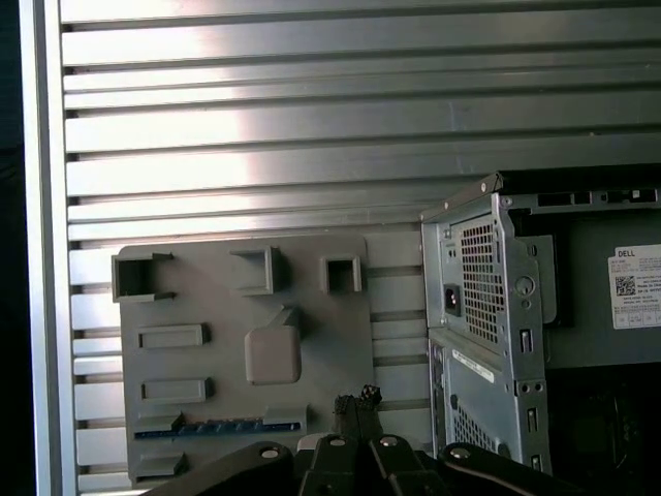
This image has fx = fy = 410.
Checking: how far is pixel (x=51, y=357) from my camera right now?
Answer:
363 millimeters
Work out how far pixel (x=163, y=92) is from the camera's viewpoint.
Answer:
370 millimeters
Could you check if pixel (x=640, y=104) is closer to the camera than 800 millimeters? Return a boolean.
Answer:
true
Estimate the distance from the camera to pixel (x=28, y=52).
Answer:
370 millimeters
